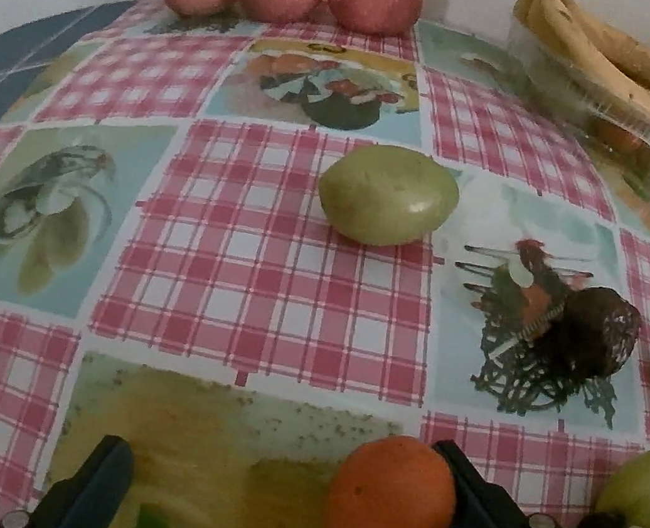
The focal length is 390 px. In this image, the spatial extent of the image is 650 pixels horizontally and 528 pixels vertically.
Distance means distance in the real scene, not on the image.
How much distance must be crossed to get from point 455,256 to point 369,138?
0.249 ft

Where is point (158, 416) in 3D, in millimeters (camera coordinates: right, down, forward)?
(-53, 48, 108)

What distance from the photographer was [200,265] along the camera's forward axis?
0.14 meters

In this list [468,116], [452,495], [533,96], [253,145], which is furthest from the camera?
[533,96]

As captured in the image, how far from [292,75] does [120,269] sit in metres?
0.16

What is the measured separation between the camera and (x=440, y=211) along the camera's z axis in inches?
5.42

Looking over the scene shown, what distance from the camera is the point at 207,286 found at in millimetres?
137

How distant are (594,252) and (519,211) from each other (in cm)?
5.2

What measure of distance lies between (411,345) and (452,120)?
0.484 feet

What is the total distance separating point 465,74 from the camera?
10.54 inches

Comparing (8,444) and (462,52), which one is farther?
(462,52)

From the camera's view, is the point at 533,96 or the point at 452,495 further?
the point at 533,96

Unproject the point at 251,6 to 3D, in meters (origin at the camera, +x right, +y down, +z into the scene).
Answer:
(-0.052, -0.226, 0.275)

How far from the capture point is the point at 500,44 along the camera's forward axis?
0.34 metres

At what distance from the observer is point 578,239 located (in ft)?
0.58

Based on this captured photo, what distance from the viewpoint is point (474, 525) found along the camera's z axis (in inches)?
2.83

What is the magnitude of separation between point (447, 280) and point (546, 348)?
5.2 cm

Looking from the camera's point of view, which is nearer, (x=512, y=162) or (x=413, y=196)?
(x=413, y=196)

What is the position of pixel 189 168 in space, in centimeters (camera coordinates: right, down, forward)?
(-6.2, -4.6, 17.0)

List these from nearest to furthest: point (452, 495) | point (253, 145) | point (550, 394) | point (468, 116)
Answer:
point (452, 495) → point (550, 394) → point (253, 145) → point (468, 116)

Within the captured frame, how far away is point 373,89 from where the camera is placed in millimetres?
221

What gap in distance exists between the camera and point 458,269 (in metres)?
0.16

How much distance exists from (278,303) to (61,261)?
9.5cm
